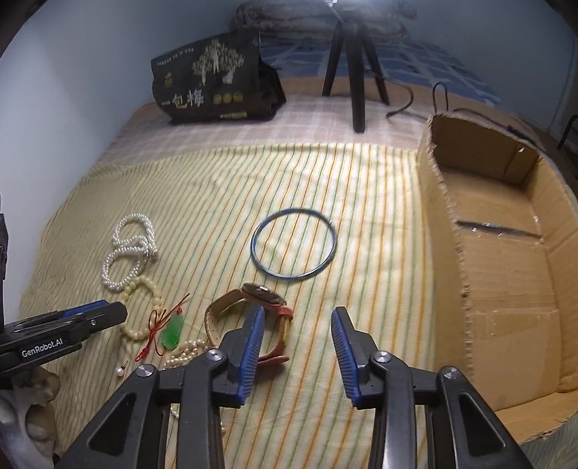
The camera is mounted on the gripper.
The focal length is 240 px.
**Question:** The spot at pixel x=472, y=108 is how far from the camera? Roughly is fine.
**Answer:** 310 mm.

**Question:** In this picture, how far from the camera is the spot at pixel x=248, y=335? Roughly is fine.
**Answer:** 90 mm.

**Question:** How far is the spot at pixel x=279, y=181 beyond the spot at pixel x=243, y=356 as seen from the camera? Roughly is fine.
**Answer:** 158 mm.

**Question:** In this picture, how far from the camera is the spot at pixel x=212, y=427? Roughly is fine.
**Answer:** 43 mm.

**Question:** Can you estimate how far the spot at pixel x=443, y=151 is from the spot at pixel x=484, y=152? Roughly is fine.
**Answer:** 52 mm.

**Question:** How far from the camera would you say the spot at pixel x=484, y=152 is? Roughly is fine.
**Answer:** 179 mm.

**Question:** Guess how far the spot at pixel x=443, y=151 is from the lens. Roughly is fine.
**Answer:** 198 mm.

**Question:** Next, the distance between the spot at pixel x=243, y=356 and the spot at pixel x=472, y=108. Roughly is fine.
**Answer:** 535 mm.

